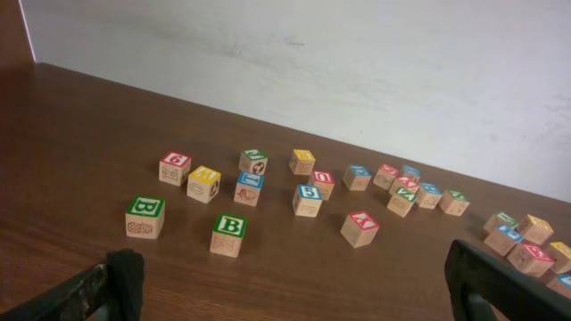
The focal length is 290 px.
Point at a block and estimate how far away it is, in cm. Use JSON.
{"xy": [145, 212], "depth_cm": 28.5}
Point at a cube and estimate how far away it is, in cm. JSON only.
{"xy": [228, 231], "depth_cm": 29.1}
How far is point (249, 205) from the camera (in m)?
0.380
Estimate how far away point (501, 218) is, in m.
0.452
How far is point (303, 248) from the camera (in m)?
0.340
